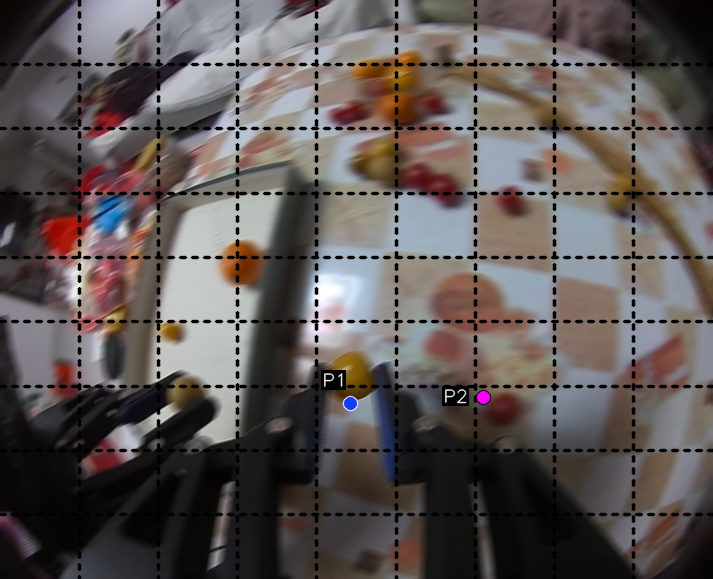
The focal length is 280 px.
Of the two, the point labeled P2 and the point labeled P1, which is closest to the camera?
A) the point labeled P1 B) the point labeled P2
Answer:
B
